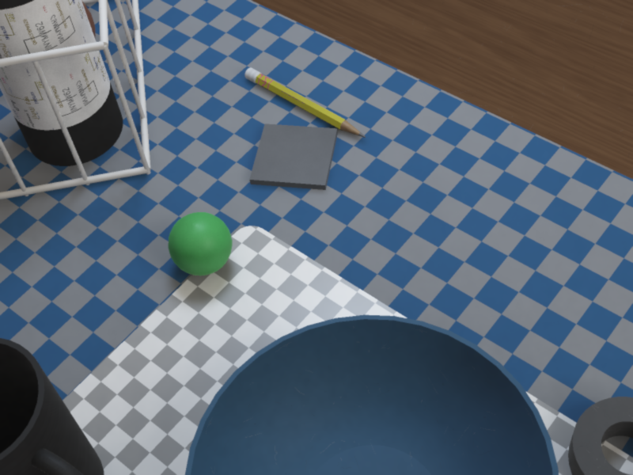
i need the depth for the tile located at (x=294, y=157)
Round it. approx. 69 centimetres
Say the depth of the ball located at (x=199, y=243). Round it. approx. 61 centimetres
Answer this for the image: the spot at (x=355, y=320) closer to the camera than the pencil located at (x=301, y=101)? yes
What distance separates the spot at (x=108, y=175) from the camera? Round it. approx. 70 centimetres
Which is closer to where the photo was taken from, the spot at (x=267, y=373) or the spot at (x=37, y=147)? the spot at (x=267, y=373)
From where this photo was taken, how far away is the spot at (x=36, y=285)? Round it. approx. 65 centimetres
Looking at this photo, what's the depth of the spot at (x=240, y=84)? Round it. approx. 75 centimetres
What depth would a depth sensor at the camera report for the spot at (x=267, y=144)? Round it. approx. 70 centimetres
